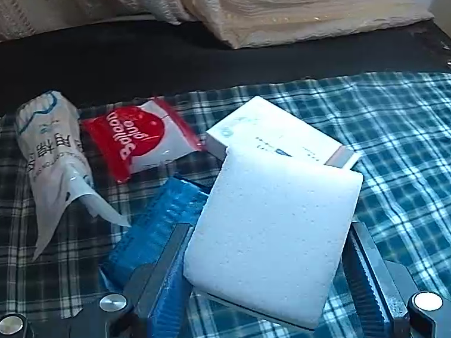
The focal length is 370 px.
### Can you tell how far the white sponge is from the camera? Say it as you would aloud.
four inches

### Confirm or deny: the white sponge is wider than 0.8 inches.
yes

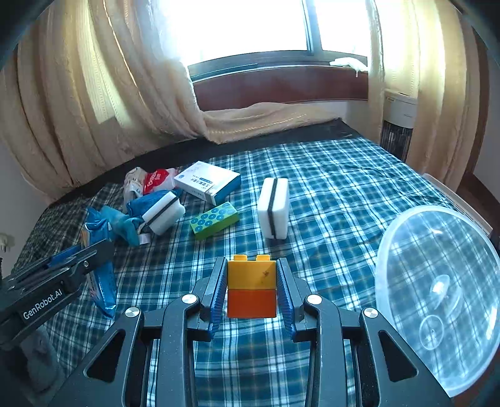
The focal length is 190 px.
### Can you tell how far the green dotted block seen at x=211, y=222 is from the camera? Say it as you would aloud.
nine inches

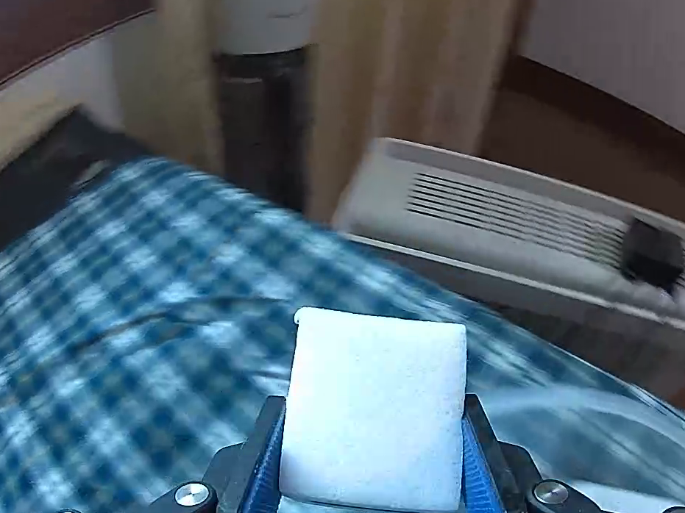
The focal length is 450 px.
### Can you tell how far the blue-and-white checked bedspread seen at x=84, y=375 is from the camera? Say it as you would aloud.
seven inches

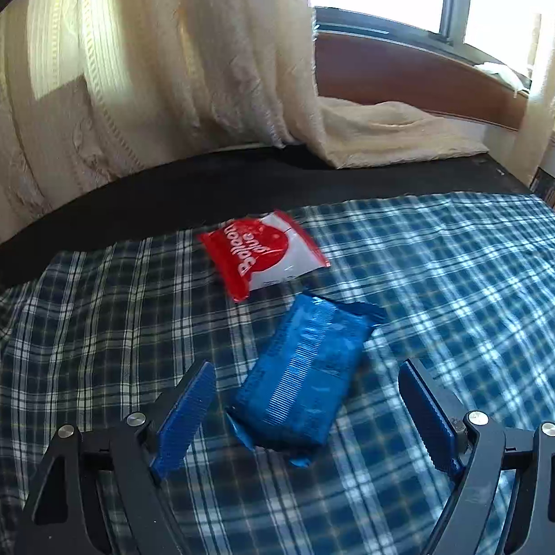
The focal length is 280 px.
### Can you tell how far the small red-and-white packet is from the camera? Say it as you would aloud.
seven inches

